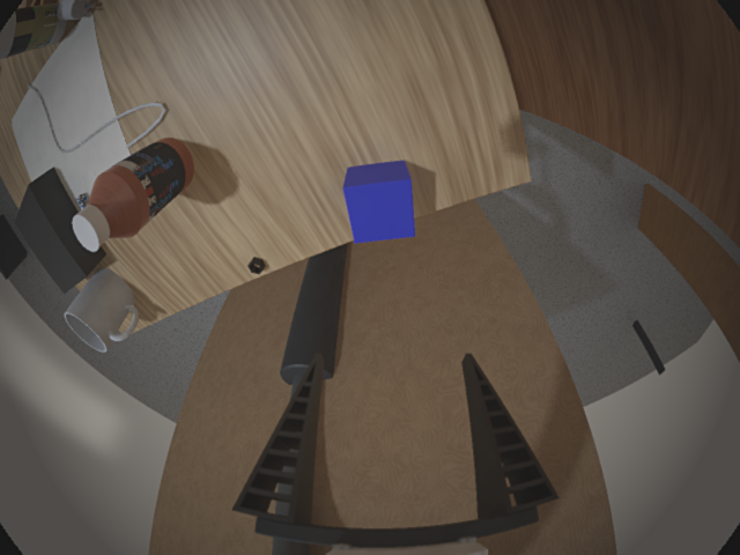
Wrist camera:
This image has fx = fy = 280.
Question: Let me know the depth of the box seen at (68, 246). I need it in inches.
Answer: 7.9 inches

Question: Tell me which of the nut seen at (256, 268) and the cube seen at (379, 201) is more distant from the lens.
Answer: the nut

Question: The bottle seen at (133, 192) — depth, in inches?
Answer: 5.3 inches

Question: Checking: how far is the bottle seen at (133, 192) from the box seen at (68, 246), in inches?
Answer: 9.3 inches

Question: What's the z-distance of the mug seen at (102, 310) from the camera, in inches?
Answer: 10.0 inches

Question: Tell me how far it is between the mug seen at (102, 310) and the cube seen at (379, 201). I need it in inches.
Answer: 15.6 inches

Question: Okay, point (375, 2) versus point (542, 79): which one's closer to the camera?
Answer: point (375, 2)

